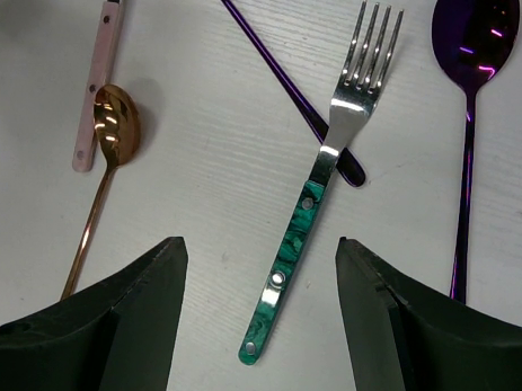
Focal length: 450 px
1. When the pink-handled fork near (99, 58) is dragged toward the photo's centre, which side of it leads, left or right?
right
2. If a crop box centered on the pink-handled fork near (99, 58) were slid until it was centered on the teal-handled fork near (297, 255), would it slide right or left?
right
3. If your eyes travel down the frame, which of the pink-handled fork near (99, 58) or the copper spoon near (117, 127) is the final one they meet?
the copper spoon
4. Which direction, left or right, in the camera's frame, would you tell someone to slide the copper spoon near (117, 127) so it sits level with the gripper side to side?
right
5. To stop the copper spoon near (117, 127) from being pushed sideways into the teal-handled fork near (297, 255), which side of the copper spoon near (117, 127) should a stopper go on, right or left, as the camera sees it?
right
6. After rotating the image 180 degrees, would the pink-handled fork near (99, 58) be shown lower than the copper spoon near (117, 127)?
yes
